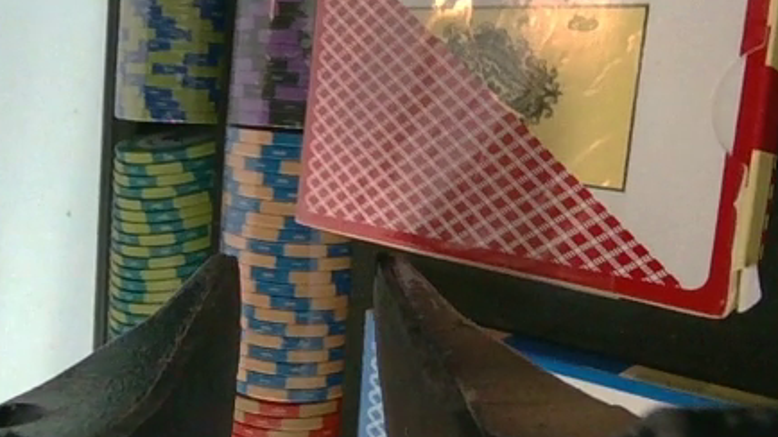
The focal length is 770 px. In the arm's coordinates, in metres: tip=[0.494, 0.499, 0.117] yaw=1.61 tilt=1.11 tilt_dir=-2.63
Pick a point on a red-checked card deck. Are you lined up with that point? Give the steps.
Red-checked card deck: at (553, 51)
Going straight down, the gripper lands at: (418, 259)
Offset right in the image ~ 0.042 m
Offset up in the image ~ 0.039 m
Image right, in the arm's axes = (cos(yaw), sin(yaw)) = (cos(1.61), sin(1.61)) = (-0.039, 0.999)
Image up, in the arm's axes = (-sin(yaw), cos(yaw)) = (-0.999, -0.039)
Move = offset right * image right + offset up * image up = 0.042 * (-0.039, 0.999) + 0.039 * (-0.999, -0.039) = (-0.041, 0.040) m
Target = tip + move = (0.494, 0.499) + (-0.041, 0.040) = (0.453, 0.539) m
Length of the move = sqrt((-0.041)**2 + 0.040**2) = 0.057 m
Lined up (within 0.02 m)? 0.057 >= 0.02, so no
